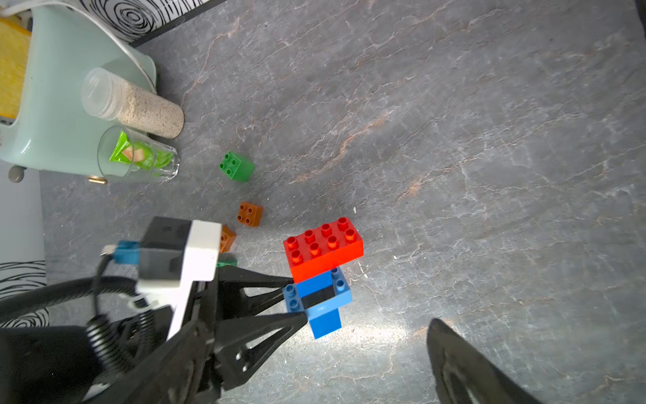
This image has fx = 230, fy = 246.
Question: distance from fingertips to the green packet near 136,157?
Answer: Approx. 0.397 m

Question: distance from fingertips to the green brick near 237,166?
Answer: Approx. 0.299 m

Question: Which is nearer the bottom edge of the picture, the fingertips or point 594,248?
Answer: The fingertips

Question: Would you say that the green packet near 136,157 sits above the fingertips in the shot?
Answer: Yes

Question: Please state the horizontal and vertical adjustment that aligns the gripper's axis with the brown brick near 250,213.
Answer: Left: 0.107 m and down: 0.088 m

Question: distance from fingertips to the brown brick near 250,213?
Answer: Approx. 0.285 m

